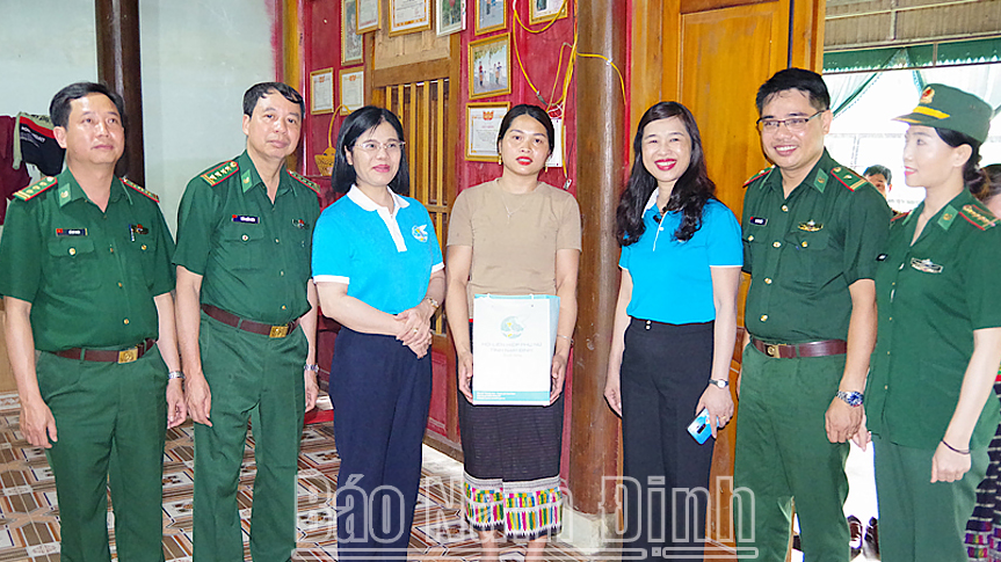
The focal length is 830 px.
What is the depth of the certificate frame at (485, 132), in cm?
385.2
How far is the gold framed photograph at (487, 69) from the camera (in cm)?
377.3
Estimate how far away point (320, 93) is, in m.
5.535
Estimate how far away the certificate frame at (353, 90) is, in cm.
513.7
